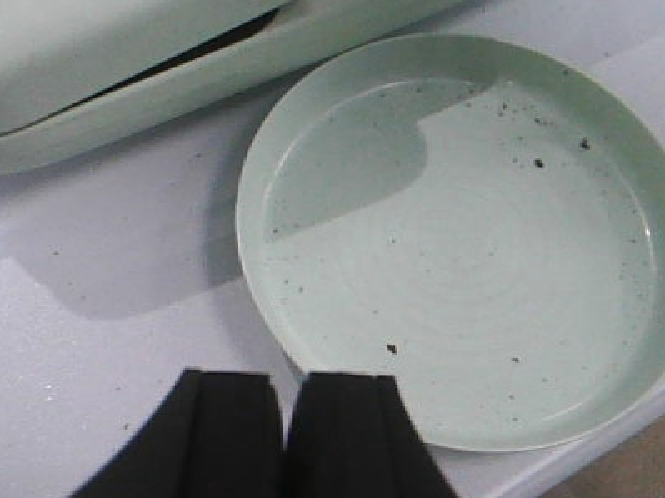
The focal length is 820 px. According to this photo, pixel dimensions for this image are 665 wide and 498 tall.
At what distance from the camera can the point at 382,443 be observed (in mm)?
96

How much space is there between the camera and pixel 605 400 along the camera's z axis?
0.317m

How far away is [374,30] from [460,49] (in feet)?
0.152

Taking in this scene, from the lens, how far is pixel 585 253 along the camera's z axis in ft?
1.152

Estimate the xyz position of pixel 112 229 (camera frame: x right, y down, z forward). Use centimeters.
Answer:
(-9.1, -0.8, 33.6)

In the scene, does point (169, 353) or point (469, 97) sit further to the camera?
point (469, 97)

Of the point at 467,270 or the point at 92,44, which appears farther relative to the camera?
the point at 467,270

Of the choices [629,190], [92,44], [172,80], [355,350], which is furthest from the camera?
[629,190]

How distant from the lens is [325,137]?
0.360 m

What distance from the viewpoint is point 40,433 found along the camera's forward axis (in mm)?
298

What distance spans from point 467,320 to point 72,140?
0.168 meters

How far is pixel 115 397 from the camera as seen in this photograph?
0.308m

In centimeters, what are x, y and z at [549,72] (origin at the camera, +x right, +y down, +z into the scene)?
(9.7, -7.9, 37.5)

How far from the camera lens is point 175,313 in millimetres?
324

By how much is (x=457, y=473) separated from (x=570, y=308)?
83 millimetres

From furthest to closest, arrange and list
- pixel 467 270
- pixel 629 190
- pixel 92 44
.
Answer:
1. pixel 629 190
2. pixel 467 270
3. pixel 92 44

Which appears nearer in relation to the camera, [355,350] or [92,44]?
[92,44]

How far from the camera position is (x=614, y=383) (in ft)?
1.061

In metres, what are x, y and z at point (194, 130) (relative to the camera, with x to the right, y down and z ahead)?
(-0.061, -0.052, 0.360)

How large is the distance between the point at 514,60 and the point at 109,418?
234 millimetres

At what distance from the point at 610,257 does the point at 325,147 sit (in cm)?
12.8

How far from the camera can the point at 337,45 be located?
0.346m

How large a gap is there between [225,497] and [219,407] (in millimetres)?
18
